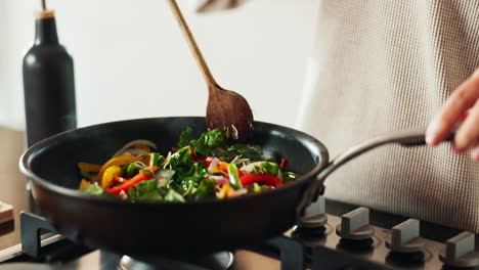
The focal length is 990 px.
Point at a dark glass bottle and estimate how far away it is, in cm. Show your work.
Position in the image: (48, 83)
Edge pixels: (46, 10), (49, 136)
Apparent size = sqrt((49 - 46)**2 + (136 - 10)**2) = 126 px
True size ~ 15.5 cm
Distance from the camera = focal length * true size / apparent size = 990 * 15.5 / 126 = 121.8 cm
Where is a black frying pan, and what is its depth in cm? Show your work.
Position in the image: (176, 216)
Edge pixels: (35, 194), (422, 142)
Apparent size = sqrt((422 - 35)**2 + (194 - 142)**2) = 390 px
True size ~ 32.3 cm
Distance from the camera = focal length * true size / apparent size = 990 * 32.3 / 390 = 82.0 cm
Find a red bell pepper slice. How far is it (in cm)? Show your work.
Position in the image: (130, 183)
Edge pixels: (109, 192), (157, 168)
Apparent size = sqrt((157 - 109)**2 + (192 - 168)**2) = 54 px
True size ~ 5.2 cm
Distance from the camera = focal length * true size / apparent size = 990 * 5.2 / 54 = 95.3 cm
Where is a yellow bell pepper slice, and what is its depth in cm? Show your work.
Position in the image: (116, 163)
Edge pixels: (96, 178), (136, 156)
Apparent size = sqrt((136 - 96)**2 + (178 - 156)**2) = 46 px
True size ~ 4.6 cm
Distance from the camera = focal length * true size / apparent size = 990 * 4.6 / 46 = 99.0 cm
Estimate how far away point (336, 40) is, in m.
1.216
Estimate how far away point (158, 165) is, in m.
0.994
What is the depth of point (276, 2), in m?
1.557
